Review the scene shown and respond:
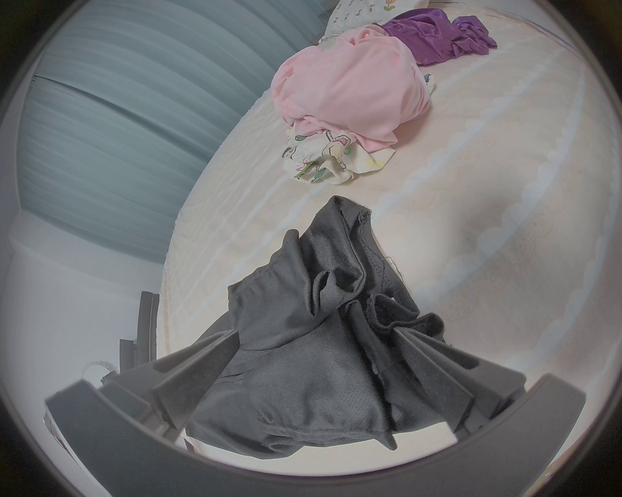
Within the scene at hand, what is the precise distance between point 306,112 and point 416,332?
230mm

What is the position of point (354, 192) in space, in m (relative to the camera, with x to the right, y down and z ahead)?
(0.043, -0.056, 0.158)

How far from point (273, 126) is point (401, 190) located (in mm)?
399

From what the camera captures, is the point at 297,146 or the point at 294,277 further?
the point at 297,146

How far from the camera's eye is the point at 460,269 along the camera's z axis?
0.087 metres

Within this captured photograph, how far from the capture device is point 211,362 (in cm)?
6.1

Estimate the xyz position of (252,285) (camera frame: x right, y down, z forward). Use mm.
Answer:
(-66, 42, 185)

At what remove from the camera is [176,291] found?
1.693ft

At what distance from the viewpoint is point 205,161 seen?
1196 mm

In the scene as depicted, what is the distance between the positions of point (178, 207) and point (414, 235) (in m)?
1.993

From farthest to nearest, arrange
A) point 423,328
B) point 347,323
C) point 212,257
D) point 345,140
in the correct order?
point 212,257
point 345,140
point 347,323
point 423,328

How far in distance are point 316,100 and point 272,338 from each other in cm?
22.7

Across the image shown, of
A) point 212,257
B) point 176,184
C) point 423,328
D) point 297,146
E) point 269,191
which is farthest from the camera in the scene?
point 176,184

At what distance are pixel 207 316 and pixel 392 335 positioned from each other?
1.090 ft

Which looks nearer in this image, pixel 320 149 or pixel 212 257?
pixel 320 149

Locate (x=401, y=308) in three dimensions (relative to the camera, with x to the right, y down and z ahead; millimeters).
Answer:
(56, 36, 93)

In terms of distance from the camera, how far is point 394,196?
13.1 cm

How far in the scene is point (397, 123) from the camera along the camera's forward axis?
4.07 inches

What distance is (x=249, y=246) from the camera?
0.248 m

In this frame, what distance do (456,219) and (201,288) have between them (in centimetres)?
44.9

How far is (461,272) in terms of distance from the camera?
0.087m

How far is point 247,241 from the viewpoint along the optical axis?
256 mm

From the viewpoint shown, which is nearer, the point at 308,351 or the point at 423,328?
the point at 423,328
